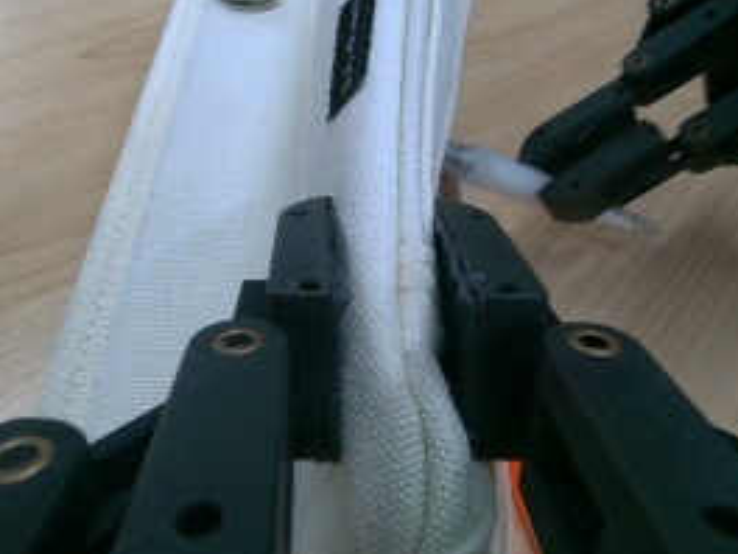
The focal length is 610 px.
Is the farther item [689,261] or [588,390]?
[689,261]

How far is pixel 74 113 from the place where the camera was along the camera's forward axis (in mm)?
200

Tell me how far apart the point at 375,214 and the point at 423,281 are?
17 millimetres

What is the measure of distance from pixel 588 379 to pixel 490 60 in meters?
0.260

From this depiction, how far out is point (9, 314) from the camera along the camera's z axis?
0.160m

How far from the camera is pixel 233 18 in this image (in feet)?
0.758

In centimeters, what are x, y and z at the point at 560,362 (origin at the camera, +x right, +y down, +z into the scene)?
(2.3, 1.0, 7.4)

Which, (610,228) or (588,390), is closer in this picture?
(588,390)

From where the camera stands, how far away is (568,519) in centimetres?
7.3

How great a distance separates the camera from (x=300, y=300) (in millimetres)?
83

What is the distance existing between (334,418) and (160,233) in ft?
0.370

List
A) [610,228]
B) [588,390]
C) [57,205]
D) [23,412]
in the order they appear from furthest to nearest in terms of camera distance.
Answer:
[610,228]
[57,205]
[23,412]
[588,390]

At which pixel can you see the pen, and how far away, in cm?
(498,169), 19.8 cm

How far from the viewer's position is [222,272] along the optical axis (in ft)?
0.589

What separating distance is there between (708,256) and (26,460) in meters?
0.288

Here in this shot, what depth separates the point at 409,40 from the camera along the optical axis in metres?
0.144

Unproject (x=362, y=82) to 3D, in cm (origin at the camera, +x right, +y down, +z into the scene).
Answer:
(-0.2, -4.4, 13.7)

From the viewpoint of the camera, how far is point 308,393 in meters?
0.087
